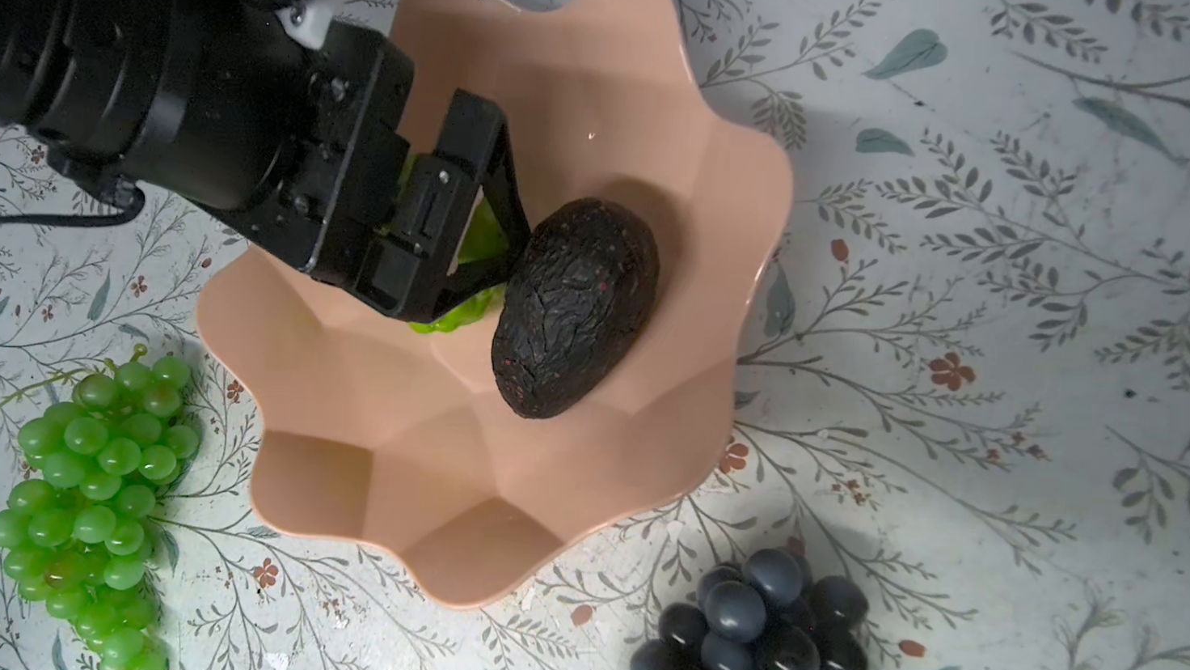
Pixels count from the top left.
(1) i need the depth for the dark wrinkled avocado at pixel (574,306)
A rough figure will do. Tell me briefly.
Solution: It's 8 inches away.
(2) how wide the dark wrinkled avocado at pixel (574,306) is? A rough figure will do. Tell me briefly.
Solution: 2 inches, roughly.
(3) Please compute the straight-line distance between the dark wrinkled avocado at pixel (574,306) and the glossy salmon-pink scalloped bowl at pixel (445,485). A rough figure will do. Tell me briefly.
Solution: It's about 4 inches.
